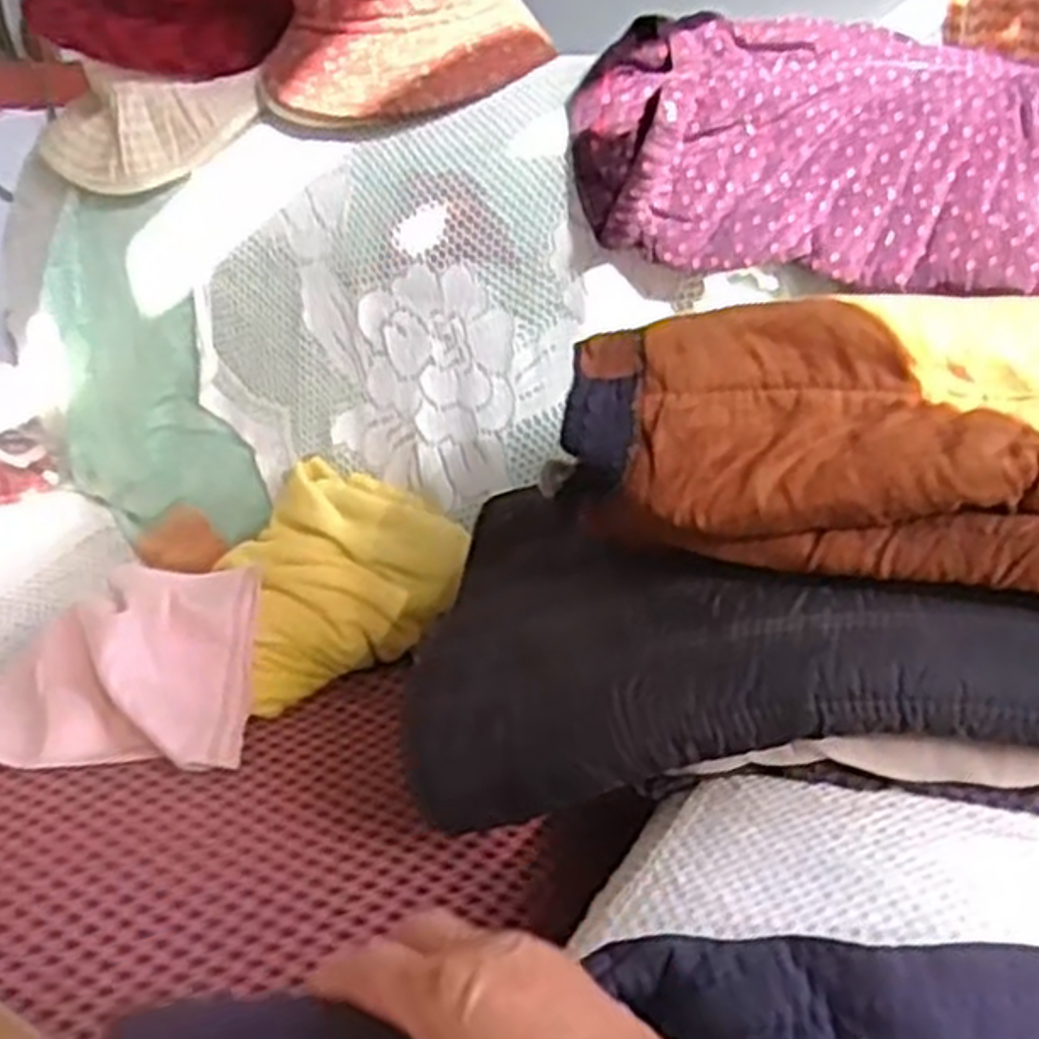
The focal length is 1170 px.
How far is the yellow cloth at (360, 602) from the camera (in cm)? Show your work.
Endpoints: (421, 496), (253, 716)
Physical size ≈ 23.3 cm
Size in the image = sqrt((421 - 253)^2 + (716 - 496)^2) = 277 px
Depth = focal length * physical size / size in the image = 1170 * 23.3 / 277 = 98.4 cm
